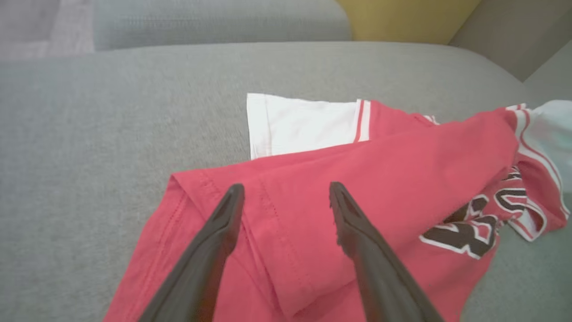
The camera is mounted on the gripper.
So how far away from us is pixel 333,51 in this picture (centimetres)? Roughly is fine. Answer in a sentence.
From the viewpoint of this photo, pixel 333,51 is 32 cm away.
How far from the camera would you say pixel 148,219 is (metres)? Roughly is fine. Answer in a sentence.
Pixel 148,219 appears at a camera distance of 0.14 m.
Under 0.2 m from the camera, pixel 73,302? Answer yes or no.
Yes.
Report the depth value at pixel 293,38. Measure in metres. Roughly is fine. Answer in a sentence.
The camera sees pixel 293,38 at a depth of 0.47 m.
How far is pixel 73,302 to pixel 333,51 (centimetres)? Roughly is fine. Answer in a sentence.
In the real scene, pixel 73,302 and pixel 333,51 are separated by 38 cm, point to point.
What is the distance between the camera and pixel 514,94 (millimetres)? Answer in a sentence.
From where the picture was taken, pixel 514,94 is about 386 mm away.
